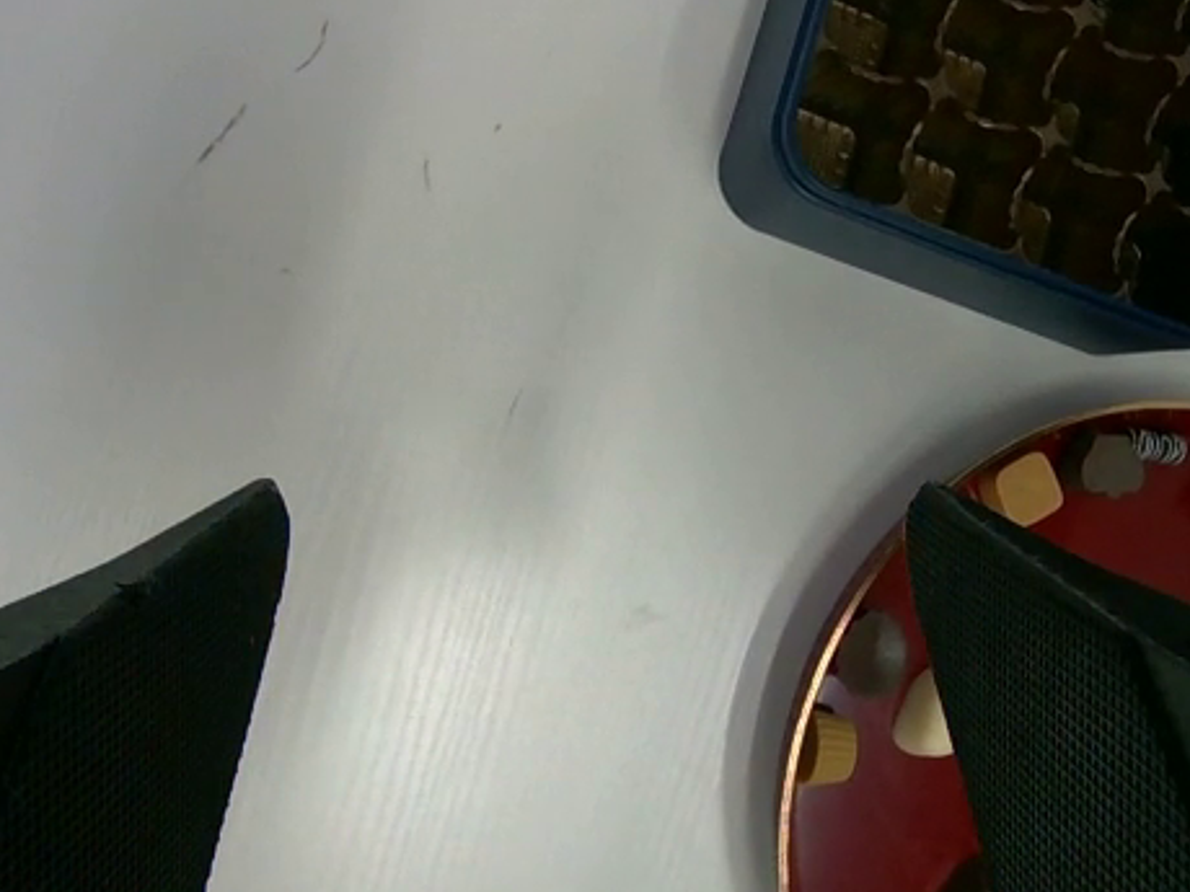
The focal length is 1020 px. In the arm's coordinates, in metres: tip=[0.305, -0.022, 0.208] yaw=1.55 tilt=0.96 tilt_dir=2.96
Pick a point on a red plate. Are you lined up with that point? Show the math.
Red plate: at (870, 846)
Spot straight below the gripper: (470, 482)
Gap right in the picture ≈ 0.145 m
Gap up in the picture ≈ -0.132 m
Picture right, in the arm's axes = (cos(yaw), sin(yaw)) = (cos(1.55), sin(1.55)) = (0.021, 1.000)
Picture up, in the arm's axes = (-sin(yaw), cos(yaw)) = (-1.000, 0.021)
Move = gap right × picture right + gap up × picture up = 0.145 × (0.021, 1.000) + (-0.132) × (-1.000, 0.021) = (0.135, 0.142) m
Goal = tip + move = (0.305, -0.022) + (0.135, 0.142) = (0.440, 0.120) m
Length of the move = √(0.135² + 0.142²) = 0.196 m
Lined up (within 0.02 m)? 0.196 ≥ 0.02, so no
